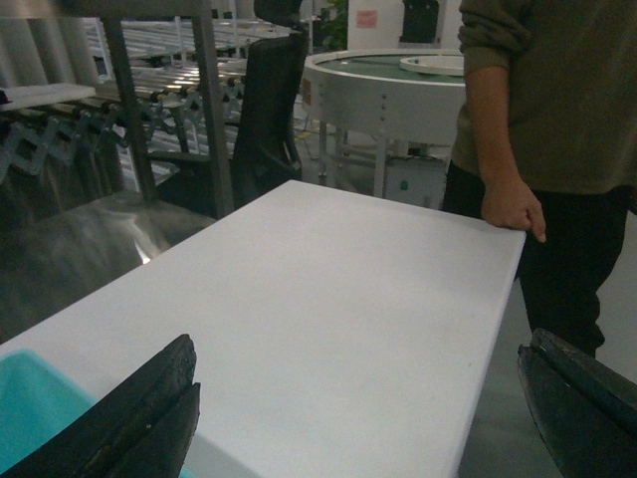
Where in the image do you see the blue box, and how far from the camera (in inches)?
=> (35, 408), 12.6 inches
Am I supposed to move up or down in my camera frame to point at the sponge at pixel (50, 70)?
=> I can't see the sponge here.
